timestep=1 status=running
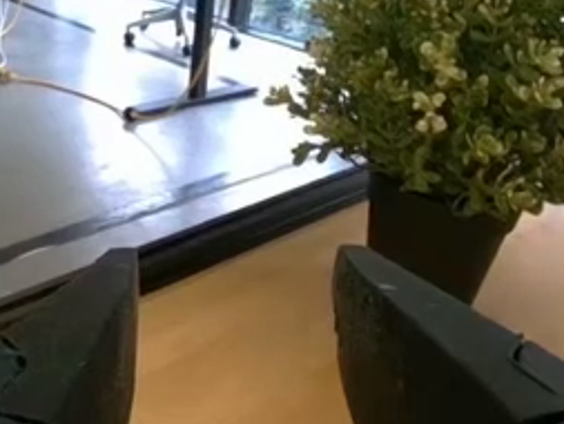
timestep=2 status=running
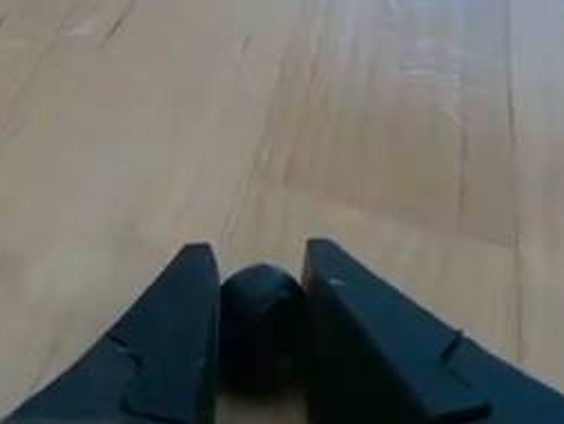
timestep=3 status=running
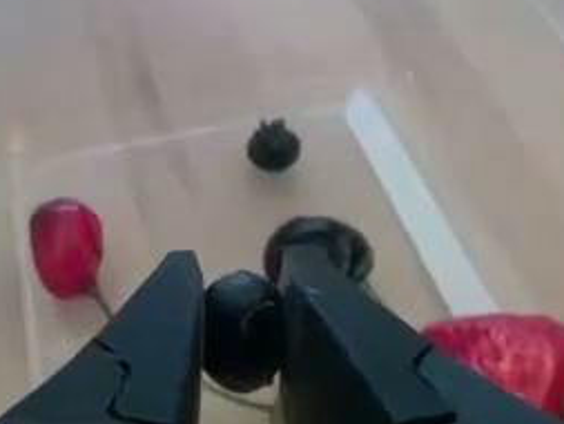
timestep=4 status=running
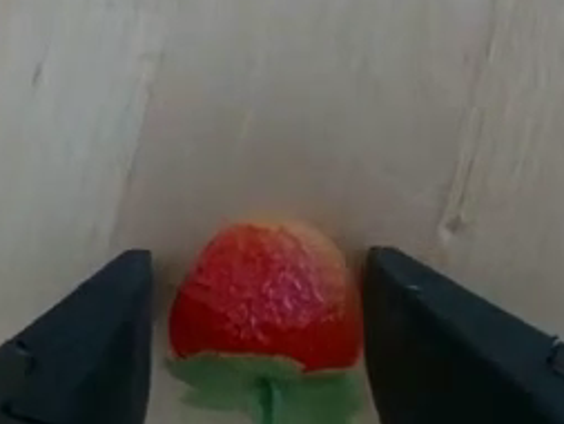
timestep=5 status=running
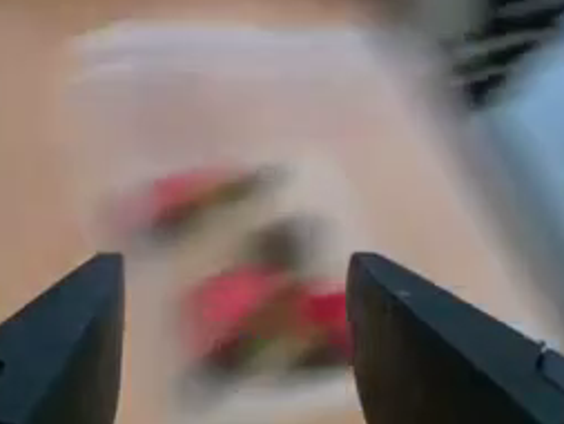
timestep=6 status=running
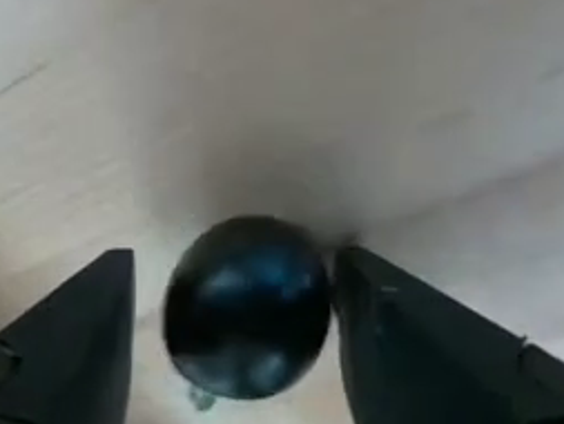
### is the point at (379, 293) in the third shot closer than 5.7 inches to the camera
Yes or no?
No

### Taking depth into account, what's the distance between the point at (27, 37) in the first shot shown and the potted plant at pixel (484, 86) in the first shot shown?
128.5 inches

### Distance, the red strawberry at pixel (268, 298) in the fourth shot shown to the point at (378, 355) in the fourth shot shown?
0.6 inches

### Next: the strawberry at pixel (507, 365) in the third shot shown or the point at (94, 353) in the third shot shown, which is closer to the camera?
The point at (94, 353) in the third shot shown

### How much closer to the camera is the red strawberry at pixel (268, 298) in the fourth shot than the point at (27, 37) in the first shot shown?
123.5 inches

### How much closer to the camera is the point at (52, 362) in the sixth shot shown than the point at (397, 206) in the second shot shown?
2.6 inches

